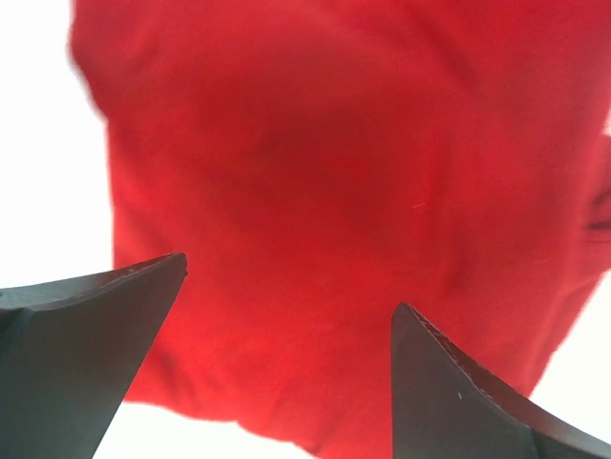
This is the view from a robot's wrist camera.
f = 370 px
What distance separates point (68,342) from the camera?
78 millimeters from the camera.

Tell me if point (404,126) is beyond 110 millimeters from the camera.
Yes.

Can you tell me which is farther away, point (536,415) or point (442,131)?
Point (442,131).

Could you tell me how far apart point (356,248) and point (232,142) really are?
About 87 millimeters apart.

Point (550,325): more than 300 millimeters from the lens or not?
No.

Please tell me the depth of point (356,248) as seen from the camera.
Its depth is about 201 millimeters.

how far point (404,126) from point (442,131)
Around 18 millimeters, point to point.

